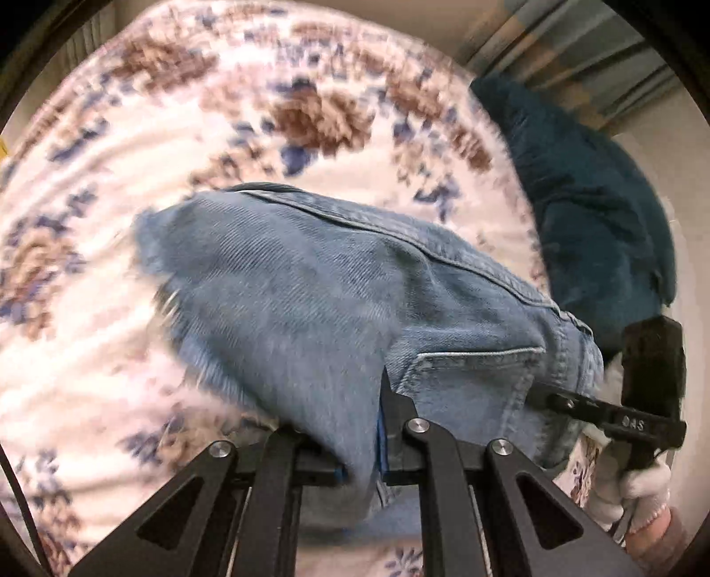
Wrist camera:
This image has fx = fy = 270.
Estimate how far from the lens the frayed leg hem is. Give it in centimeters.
8.4 cm.
